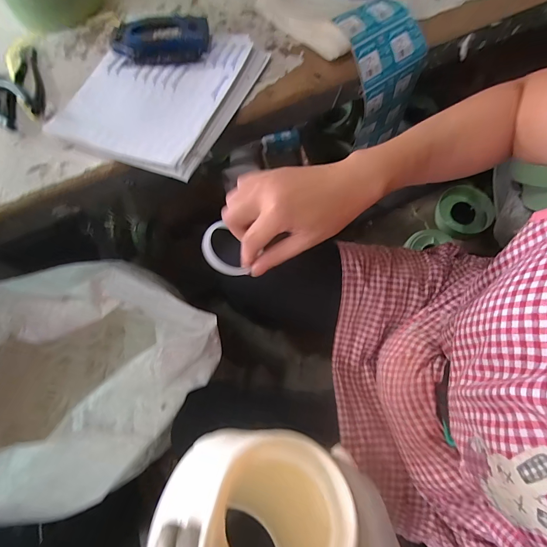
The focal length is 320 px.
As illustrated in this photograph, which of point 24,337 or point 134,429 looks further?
point 24,337

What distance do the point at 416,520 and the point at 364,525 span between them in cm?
30.2

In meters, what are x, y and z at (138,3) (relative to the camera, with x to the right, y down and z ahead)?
(-0.217, -0.435, 0.521)

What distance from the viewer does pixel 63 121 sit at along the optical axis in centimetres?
42.2

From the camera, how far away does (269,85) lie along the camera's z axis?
0.44 m

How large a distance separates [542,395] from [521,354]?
0.149ft

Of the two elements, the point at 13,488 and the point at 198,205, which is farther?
the point at 198,205

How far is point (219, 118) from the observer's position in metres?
0.42

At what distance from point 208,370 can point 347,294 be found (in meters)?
0.24

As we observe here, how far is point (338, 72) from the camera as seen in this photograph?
44.6cm

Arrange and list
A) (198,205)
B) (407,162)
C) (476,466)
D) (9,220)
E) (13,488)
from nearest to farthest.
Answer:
(476,466)
(407,162)
(13,488)
(9,220)
(198,205)

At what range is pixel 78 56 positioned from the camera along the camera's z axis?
497 mm

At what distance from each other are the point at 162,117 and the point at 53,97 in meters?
0.19

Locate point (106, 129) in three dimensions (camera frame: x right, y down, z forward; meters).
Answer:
(-0.213, -0.184, 0.412)

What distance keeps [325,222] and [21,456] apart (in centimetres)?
40.4

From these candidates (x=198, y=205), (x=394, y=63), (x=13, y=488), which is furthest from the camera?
(x=198, y=205)

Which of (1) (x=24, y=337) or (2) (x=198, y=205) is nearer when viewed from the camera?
(1) (x=24, y=337)

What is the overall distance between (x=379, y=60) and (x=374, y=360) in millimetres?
428

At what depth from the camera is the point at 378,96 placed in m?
0.49

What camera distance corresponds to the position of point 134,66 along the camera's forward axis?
456 millimetres

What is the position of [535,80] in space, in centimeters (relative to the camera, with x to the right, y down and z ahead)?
(25.9, -19.1, 31.9)

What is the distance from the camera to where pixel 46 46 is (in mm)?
505

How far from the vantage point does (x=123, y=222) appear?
1148 millimetres
